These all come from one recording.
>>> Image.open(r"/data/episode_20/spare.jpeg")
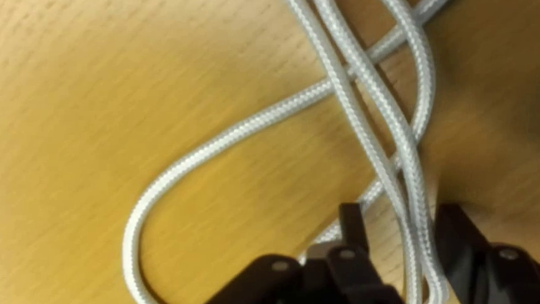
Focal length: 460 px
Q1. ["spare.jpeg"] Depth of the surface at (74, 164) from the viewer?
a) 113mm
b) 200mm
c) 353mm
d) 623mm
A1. b) 200mm

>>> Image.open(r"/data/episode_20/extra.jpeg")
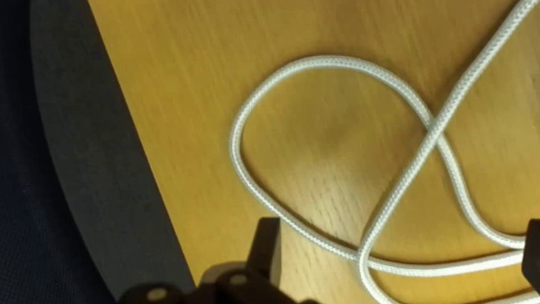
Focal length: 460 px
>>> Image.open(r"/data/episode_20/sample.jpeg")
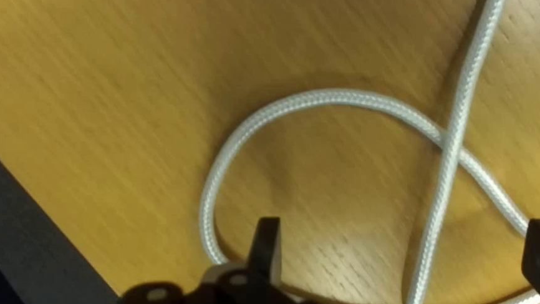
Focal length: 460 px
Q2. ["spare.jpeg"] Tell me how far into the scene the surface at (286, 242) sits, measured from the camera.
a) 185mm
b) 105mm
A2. a) 185mm

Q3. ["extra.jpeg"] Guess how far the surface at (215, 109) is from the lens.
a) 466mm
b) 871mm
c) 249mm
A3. c) 249mm

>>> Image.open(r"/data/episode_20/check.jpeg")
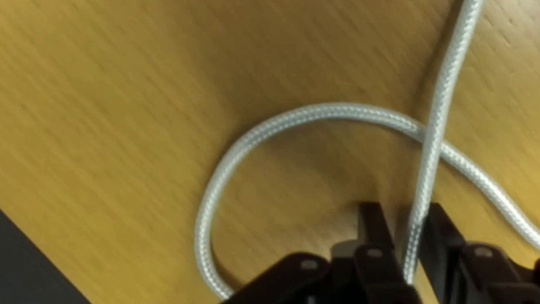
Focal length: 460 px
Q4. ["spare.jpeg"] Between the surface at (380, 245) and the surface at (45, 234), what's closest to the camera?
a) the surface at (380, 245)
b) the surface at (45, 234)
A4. a) the surface at (380, 245)

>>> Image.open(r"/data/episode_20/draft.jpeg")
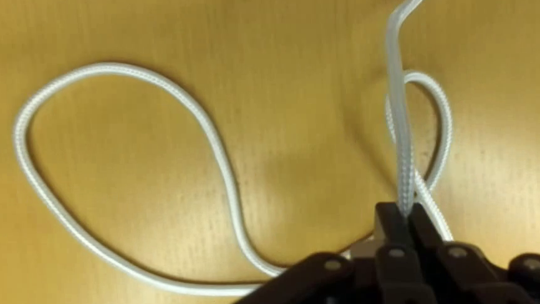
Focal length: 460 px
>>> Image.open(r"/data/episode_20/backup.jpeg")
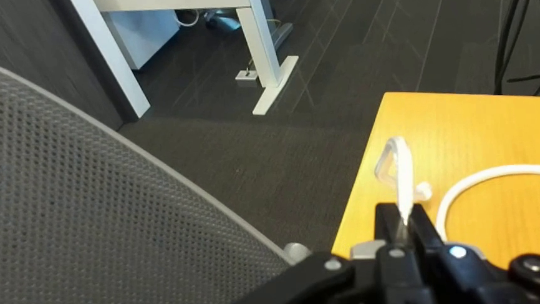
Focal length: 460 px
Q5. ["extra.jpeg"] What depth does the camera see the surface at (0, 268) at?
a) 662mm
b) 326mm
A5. b) 326mm

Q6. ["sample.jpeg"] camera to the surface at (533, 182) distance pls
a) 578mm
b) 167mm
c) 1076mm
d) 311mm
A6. b) 167mm

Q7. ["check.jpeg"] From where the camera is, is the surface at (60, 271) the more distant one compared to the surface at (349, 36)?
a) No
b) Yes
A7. b) Yes

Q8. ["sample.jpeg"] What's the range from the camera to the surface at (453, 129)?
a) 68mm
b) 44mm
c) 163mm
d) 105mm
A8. c) 163mm

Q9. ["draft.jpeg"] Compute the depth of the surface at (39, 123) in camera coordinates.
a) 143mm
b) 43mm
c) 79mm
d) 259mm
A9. d) 259mm

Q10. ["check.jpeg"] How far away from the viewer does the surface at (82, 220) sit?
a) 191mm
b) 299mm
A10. a) 191mm

